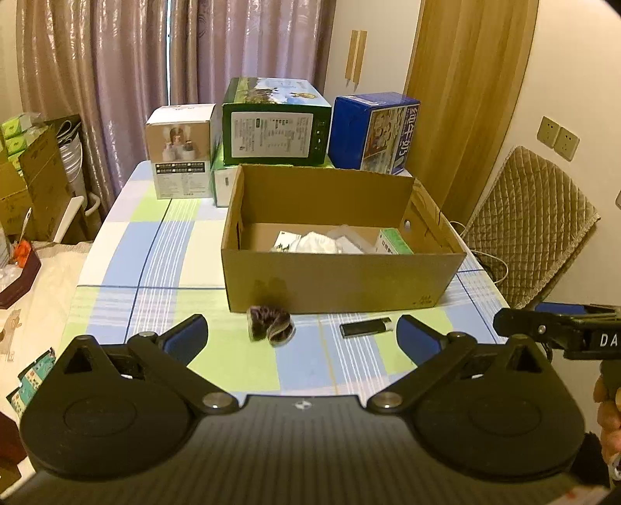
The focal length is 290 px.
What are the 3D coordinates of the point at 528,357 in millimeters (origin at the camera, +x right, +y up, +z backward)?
(74, -36, -69)

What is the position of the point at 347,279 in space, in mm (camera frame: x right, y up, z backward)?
(58, -43, -375)

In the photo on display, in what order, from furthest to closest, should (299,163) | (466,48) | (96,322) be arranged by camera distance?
(466,48), (299,163), (96,322)

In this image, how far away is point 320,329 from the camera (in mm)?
409

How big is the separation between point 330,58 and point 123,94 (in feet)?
3.646

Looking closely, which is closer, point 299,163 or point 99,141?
point 299,163

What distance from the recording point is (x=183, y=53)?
3.625 feet

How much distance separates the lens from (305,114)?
496mm

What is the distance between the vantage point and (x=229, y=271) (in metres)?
0.349

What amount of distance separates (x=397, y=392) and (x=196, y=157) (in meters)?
0.583

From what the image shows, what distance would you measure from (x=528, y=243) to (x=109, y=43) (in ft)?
6.588

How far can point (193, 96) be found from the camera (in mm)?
1281

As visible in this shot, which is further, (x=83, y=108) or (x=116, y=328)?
(x=83, y=108)

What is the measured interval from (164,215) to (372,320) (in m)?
0.454

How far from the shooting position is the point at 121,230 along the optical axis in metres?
0.508

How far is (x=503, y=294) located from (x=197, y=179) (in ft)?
3.384

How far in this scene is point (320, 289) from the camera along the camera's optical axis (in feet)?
1.258

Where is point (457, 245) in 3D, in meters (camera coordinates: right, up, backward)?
(0.230, 0.002, -0.387)

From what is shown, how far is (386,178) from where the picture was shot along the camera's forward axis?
0.515 metres

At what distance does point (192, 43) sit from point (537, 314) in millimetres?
1560

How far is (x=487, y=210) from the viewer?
0.931 meters

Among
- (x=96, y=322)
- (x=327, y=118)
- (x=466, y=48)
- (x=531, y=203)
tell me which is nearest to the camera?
(x=96, y=322)

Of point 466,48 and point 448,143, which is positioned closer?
point 466,48
